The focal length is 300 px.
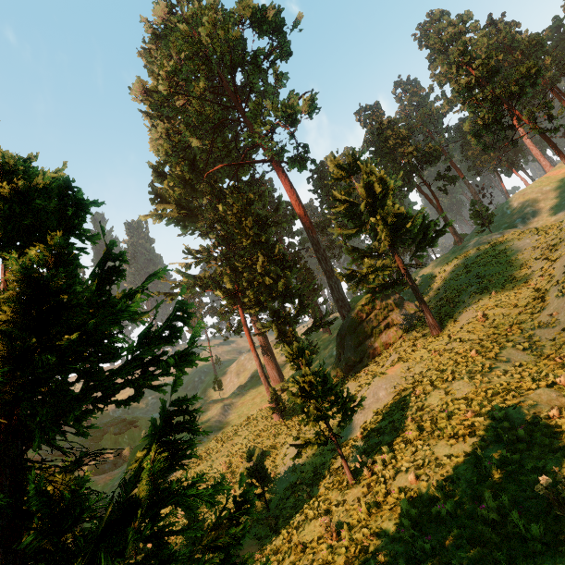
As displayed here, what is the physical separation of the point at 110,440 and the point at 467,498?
60018 mm

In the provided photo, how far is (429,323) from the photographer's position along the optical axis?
21.3 m

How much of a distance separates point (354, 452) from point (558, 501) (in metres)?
10.7

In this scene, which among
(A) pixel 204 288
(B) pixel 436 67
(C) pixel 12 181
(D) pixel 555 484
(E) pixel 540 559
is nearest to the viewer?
(C) pixel 12 181

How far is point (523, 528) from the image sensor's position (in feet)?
18.6

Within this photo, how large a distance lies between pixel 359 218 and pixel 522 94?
935 inches

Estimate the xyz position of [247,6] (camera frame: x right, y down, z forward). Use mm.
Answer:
(-3558, -28036, 30054)

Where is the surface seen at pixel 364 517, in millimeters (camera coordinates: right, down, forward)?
(2633, 7503, 9446)

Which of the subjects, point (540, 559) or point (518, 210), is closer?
point (540, 559)

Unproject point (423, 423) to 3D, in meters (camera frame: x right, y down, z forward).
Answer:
(5.77, 5.80, 12.08)

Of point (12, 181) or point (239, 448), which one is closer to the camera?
point (12, 181)

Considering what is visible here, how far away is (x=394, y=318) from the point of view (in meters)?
28.9

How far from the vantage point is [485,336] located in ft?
56.1

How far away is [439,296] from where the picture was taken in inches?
1129

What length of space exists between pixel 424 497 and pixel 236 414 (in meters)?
33.7

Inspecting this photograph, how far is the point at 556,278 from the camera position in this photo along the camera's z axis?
55.7 feet

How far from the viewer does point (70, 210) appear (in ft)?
13.2

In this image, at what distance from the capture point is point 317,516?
12.2 meters

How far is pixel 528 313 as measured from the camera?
54.9 ft

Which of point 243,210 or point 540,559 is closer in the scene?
point 540,559

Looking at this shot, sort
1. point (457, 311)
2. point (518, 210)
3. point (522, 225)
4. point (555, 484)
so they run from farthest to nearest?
point (518, 210), point (522, 225), point (457, 311), point (555, 484)

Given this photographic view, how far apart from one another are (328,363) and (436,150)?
115ft

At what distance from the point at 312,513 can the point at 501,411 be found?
861cm
